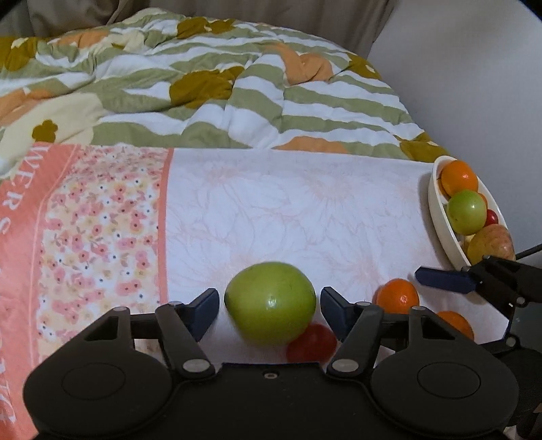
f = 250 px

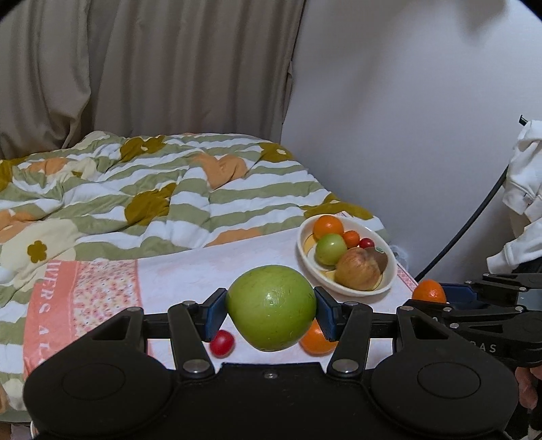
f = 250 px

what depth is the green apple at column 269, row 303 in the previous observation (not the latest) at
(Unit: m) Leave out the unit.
0.121
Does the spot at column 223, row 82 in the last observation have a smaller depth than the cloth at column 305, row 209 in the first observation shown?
Nope.
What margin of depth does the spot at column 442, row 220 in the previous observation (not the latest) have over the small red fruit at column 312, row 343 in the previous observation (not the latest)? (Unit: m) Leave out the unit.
0.074
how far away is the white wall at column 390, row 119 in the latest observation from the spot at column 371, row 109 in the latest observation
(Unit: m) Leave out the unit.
0.101
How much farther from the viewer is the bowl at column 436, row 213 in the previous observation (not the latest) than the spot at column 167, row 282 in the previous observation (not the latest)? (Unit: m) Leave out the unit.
0.071
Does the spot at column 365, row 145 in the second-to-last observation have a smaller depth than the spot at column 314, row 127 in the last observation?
Yep.
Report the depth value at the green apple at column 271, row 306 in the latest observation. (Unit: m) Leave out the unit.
0.121
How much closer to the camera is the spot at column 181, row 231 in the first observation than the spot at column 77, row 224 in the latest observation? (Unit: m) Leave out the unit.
0.397
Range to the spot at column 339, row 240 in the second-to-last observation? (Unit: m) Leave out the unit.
0.205
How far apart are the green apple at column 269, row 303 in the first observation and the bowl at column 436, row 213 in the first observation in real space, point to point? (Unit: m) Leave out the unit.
0.214
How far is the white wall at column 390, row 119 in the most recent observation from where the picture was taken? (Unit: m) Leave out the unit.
0.837
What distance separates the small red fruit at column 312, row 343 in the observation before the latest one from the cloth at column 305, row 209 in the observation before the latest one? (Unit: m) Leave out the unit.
0.110
